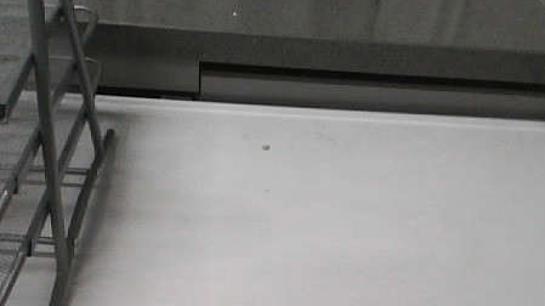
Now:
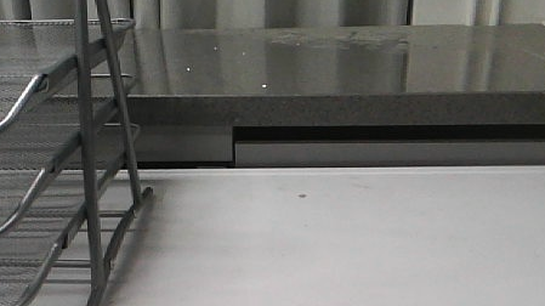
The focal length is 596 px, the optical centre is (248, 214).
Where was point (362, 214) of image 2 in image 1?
[322, 177]
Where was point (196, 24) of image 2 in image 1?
out of view
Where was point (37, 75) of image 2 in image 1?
out of view
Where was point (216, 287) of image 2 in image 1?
[177, 267]
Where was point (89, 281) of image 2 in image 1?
[52, 256]
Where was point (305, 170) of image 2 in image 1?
[271, 110]
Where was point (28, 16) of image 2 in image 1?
out of view
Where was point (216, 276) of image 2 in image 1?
[177, 253]
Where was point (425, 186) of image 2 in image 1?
[387, 140]
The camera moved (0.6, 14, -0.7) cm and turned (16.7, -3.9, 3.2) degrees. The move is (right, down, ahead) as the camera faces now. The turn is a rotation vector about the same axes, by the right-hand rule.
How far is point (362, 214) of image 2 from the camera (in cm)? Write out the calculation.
In image 1: (322, 177)
Lens distortion: small
With the camera's turn undone = (322, 177) rotated by (-16.7, 3.9, -3.2) degrees = (369, 348)
Disparity in y = 348 − 214 = 134 px
Pixels from centre = 348 − 214 = 134 px
Depth = (focal length × move down − pixels from centre × move ahead) / disparity = (596 × 14 − 134 × (-0.7)) / 134 = (8344 − (-93.8)) / 134 = 8437.8 / 134 = 63.0 cm
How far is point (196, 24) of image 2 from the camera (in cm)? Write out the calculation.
In image 1: out of view, so can't triangulate
Depth by eye ≈ 130.0 cm
